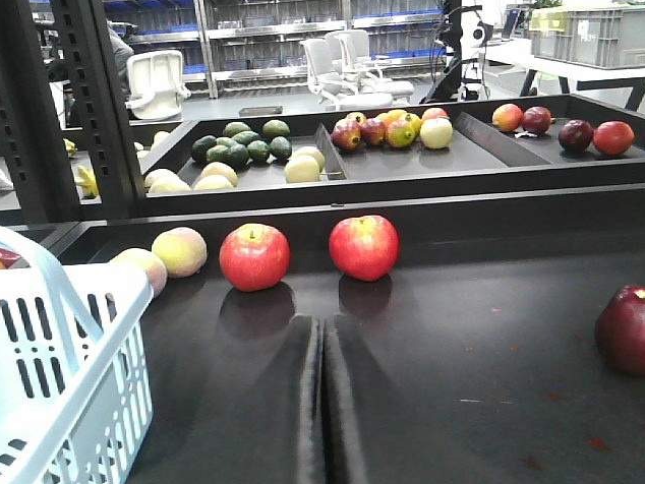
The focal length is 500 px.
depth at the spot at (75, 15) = 0.701 m.
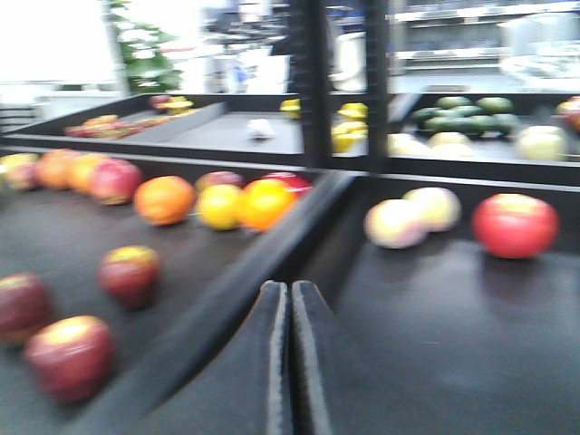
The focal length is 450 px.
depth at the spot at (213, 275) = 0.665 m.
